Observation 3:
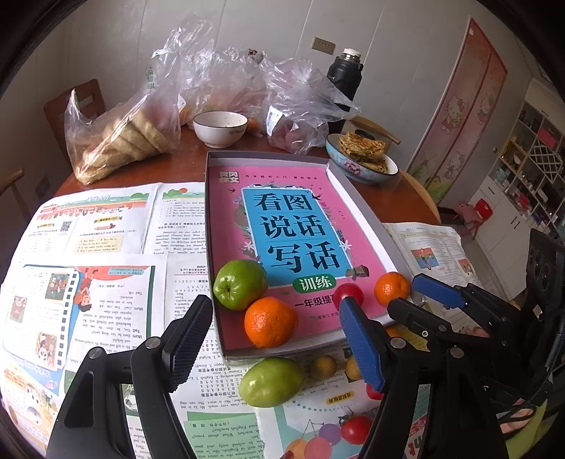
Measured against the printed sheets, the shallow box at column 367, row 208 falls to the right in the image.
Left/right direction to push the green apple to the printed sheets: left.
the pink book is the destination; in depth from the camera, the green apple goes farther
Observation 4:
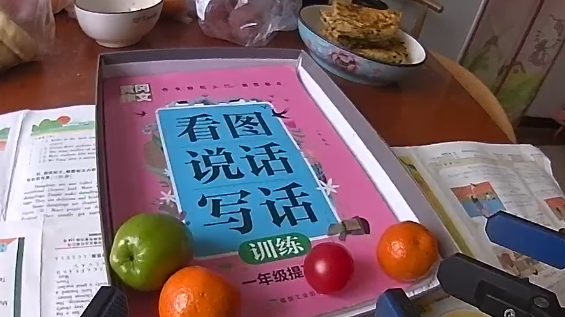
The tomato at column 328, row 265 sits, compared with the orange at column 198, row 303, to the right in the photo.
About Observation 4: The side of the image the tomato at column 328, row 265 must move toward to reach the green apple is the left.
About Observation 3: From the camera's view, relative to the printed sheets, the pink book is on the right.
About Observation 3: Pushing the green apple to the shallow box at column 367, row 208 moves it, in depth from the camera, farther
